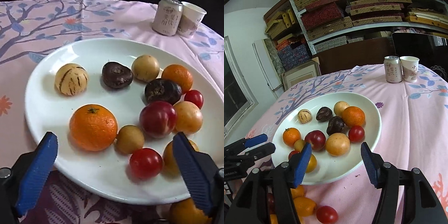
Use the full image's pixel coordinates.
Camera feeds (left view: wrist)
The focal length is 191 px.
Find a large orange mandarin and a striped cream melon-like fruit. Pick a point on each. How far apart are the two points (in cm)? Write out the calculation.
Large orange mandarin: at (92, 127), depth ≈ 16.4 cm
Striped cream melon-like fruit: at (71, 79), depth ≈ 21.8 cm
Difference across the image ≈ 5.4 cm
Depth difference = 21.8 - 16.4 = 5.4 cm
Straight-line distance = sqrt(difference across the image^2 + depth difference^2) = sqrt(5.4^2 + 5.4^2) = 7.6 cm
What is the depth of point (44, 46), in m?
0.327
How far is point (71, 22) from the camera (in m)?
0.419
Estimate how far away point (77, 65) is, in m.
0.229
